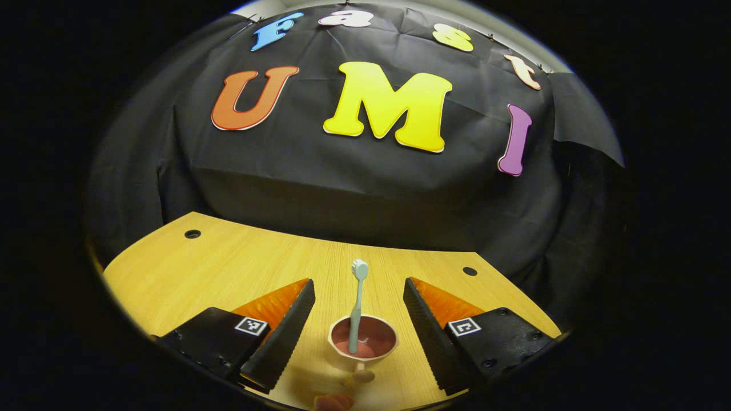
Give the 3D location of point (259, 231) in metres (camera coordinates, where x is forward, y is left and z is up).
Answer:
(0.445, 0.291, -0.070)

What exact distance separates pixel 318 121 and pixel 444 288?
1.885 ft

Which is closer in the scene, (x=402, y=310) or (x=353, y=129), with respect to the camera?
(x=402, y=310)

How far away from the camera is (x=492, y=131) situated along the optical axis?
17.53 inches

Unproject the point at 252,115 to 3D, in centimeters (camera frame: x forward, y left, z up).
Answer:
(40.2, 33.7, 32.2)

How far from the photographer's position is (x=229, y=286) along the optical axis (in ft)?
0.75

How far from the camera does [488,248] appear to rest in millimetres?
559

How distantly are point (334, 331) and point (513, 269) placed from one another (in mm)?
694

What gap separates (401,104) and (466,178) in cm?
31.7

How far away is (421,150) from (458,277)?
40.9 cm

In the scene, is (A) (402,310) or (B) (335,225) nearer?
(A) (402,310)

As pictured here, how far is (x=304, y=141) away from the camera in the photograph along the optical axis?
0.45 metres

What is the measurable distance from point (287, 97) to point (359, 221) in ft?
1.56

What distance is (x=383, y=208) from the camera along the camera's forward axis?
0.51 m

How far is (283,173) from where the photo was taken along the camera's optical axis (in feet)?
1.49

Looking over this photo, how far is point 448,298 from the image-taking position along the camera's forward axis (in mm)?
105

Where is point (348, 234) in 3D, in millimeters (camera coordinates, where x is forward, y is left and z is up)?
(518, 45, -83)

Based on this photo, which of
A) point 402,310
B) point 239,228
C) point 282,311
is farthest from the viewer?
point 239,228

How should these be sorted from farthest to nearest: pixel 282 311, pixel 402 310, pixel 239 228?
pixel 239 228 > pixel 402 310 > pixel 282 311

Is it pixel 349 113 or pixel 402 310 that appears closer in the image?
pixel 402 310

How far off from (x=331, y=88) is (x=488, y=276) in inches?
30.37

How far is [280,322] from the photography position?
0.254 ft

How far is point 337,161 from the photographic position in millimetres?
467
